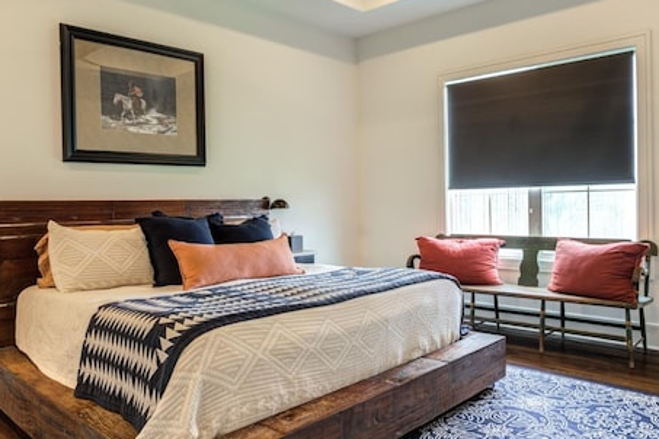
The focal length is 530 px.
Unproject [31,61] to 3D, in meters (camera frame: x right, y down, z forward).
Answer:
(-1.88, -1.00, 3.29)

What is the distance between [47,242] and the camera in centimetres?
316

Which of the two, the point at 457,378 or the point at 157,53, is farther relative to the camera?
the point at 157,53

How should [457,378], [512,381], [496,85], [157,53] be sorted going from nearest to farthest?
[457,378]
[512,381]
[157,53]
[496,85]

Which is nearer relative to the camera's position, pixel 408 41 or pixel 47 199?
pixel 47 199

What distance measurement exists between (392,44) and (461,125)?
118 centimetres

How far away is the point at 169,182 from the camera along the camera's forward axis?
4.02 meters

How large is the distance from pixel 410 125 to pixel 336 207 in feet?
3.62

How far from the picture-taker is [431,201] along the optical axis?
513 centimetres

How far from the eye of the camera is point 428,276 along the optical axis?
3098 mm

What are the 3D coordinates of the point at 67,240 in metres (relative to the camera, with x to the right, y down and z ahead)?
(-1.48, 0.12, 2.97)

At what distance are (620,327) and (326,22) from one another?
3.66m

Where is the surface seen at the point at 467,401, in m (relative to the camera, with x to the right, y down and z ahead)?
(0.76, 1.00, 2.94)

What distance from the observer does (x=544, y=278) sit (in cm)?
440

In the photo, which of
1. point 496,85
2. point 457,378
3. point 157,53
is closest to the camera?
point 457,378

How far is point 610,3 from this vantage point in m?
4.03

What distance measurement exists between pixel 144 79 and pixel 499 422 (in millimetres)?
3185

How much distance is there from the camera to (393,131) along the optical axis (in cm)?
540

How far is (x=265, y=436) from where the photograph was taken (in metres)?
1.82

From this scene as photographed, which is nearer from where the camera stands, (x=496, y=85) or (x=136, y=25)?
(x=136, y=25)

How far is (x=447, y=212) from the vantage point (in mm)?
5013

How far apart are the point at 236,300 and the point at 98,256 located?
43.6 inches

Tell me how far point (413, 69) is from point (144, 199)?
289 cm
